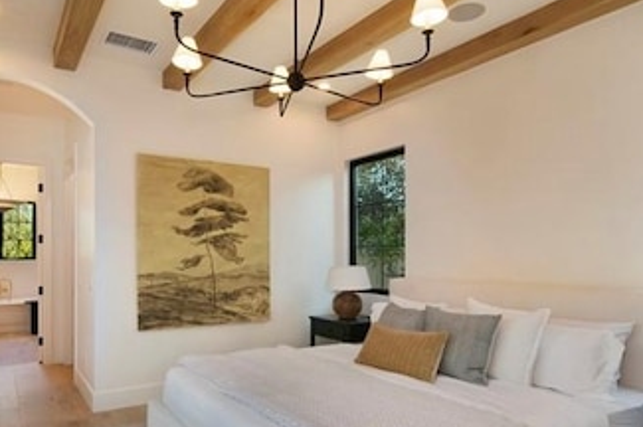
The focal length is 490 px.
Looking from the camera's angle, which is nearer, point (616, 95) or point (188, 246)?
point (616, 95)

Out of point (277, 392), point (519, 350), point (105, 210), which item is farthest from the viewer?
point (105, 210)

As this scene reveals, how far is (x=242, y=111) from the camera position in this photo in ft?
15.8

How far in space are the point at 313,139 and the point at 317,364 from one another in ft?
9.53

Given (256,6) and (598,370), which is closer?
(598,370)

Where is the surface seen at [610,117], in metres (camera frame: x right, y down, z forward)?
(1.76, -0.56, 3.10)

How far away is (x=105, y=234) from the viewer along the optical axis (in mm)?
4035

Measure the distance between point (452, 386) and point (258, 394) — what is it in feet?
3.38

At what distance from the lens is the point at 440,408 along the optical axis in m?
2.04

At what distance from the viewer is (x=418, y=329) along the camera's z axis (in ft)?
9.86

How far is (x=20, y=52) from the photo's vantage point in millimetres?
3834

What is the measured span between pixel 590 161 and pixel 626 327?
3.51ft

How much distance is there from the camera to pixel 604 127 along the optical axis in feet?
10.2

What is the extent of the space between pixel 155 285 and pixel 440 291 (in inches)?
94.8

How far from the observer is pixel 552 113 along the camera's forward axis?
3.39m

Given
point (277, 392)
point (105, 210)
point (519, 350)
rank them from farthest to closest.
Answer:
1. point (105, 210)
2. point (519, 350)
3. point (277, 392)

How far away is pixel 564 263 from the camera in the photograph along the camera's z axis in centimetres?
324

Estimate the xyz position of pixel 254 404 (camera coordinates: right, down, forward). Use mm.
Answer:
(-310, 888, 2169)

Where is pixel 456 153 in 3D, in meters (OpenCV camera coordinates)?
(1.08, -0.46, 4.04)

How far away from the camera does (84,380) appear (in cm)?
425

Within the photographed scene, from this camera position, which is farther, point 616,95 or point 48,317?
point 48,317

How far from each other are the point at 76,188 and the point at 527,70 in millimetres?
4202

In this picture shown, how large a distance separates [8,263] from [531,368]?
27.6 feet
